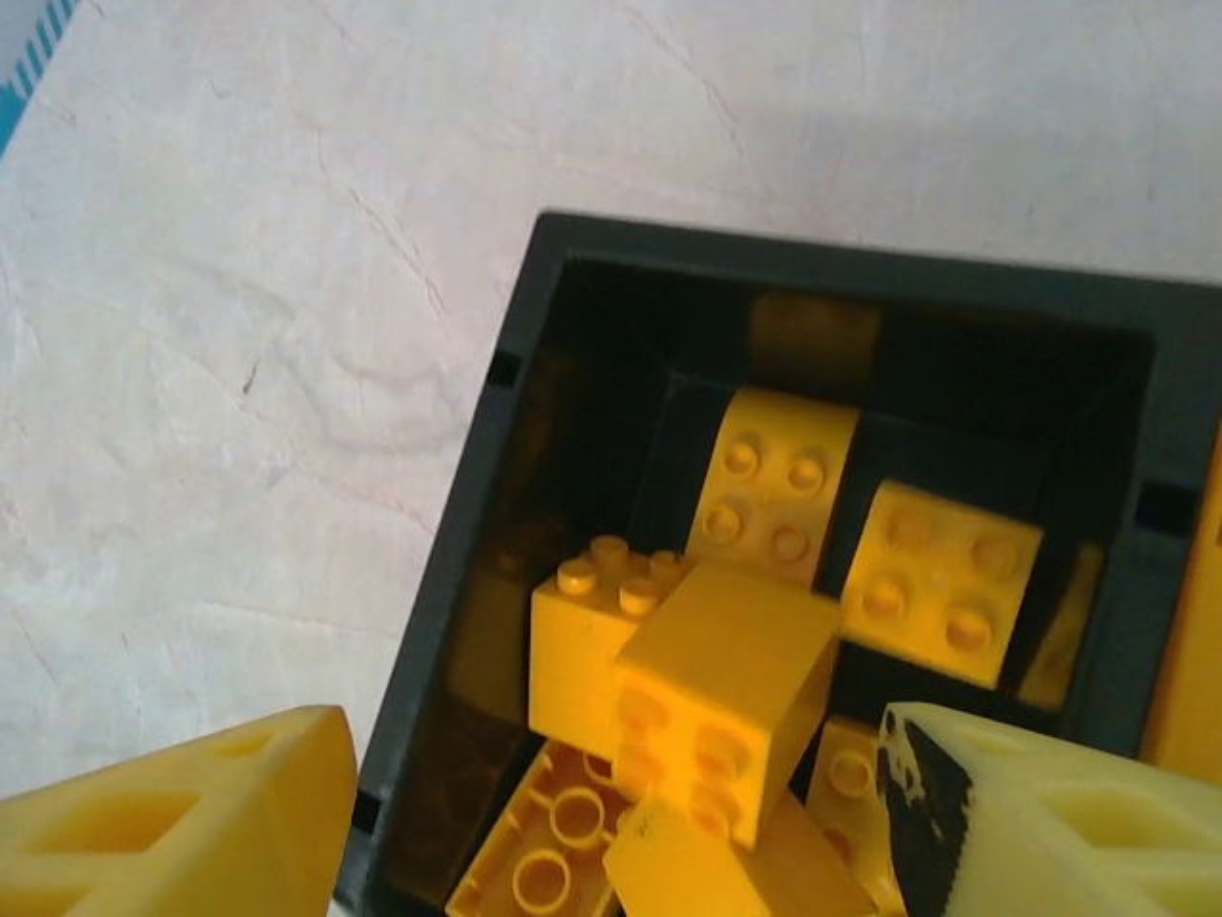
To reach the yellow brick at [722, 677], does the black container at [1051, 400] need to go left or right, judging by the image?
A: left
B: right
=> A
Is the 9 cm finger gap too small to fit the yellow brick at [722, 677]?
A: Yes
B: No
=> B
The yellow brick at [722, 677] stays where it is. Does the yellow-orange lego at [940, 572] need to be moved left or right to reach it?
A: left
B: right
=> A
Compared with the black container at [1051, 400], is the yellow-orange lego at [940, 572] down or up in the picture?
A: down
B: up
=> A
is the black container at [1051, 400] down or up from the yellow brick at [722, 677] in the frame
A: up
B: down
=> A
